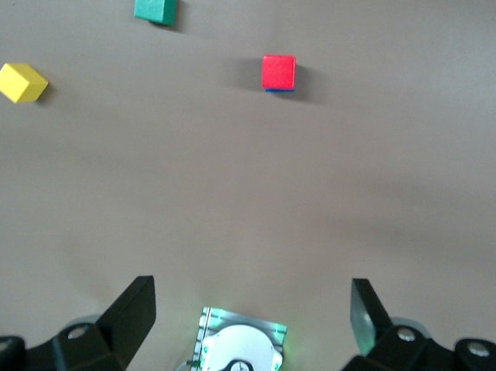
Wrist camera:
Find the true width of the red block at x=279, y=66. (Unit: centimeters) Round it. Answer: 5 cm
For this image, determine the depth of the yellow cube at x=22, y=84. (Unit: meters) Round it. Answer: 0.57 m
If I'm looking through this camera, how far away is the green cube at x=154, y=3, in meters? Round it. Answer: 0.53 m
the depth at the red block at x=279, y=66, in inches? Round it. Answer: 21 in
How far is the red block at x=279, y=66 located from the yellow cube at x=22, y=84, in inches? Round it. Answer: 18 in
